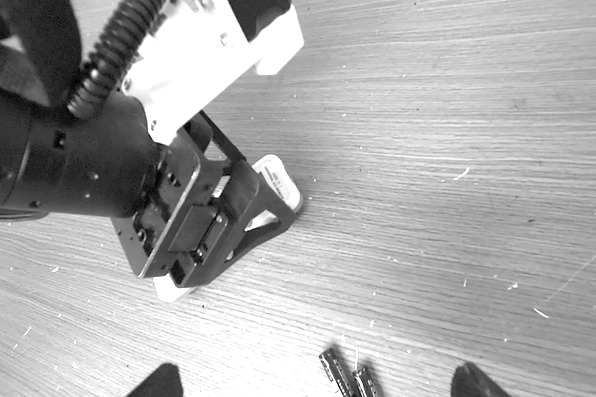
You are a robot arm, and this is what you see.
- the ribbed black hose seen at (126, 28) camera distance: 9.9 centimeters
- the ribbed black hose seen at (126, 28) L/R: Left
